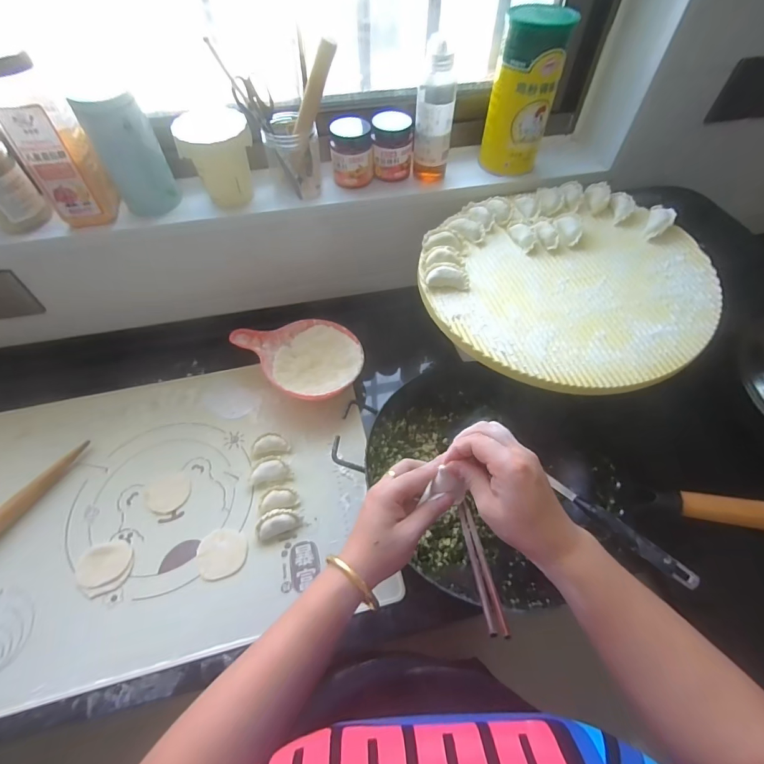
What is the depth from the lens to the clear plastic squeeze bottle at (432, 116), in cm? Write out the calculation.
Edge pixels: (440, 32), (423, 182)
Physical size across the view ≈ 23.8 cm
Size in pixels = sqrt((440 - 423)^2 + (182 - 32)^2) = 151 px
Focal length ≈ 390 px
Distance from the camera = focal length * physical size / size in pixels = 390 * 23.8 / 151 = 61.5 cm
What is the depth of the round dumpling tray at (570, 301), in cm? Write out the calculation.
Edge pixels: (417, 284), (721, 284)
Physical size across the view ≈ 43.2 cm
Size in pixels = 721 - 417 = 304 px
Distance from the camera = focal length * physical size / size in pixels = 390 * 43.2 / 304 = 55.4 cm
